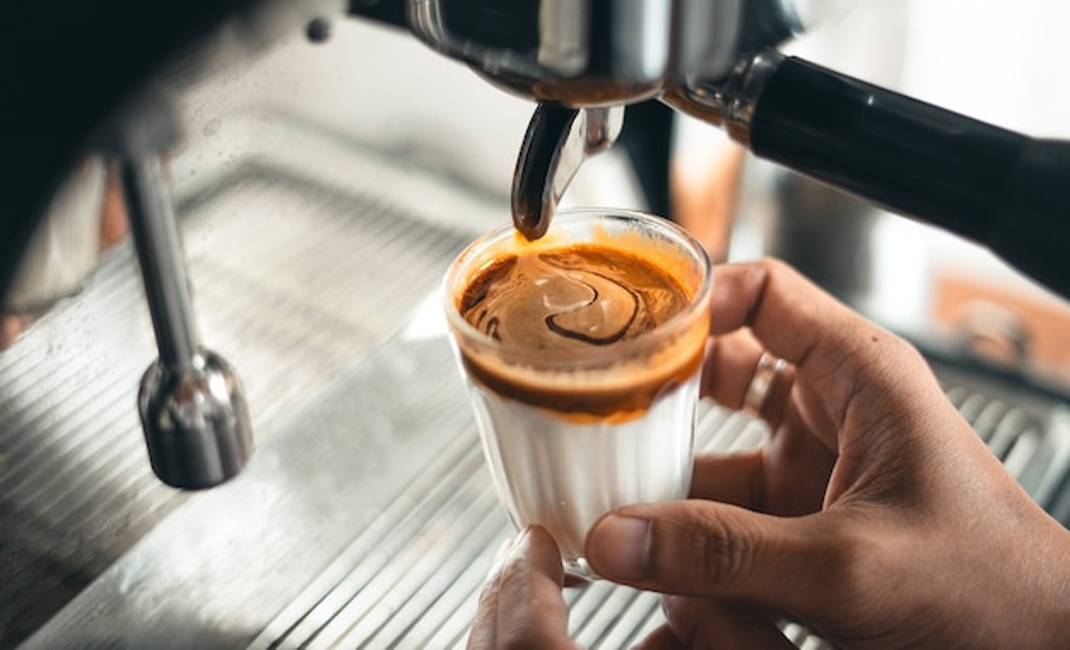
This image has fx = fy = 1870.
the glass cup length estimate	99 mm
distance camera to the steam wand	478 mm
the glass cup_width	65 mm
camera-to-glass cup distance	469 mm
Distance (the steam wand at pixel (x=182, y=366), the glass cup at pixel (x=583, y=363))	103 mm
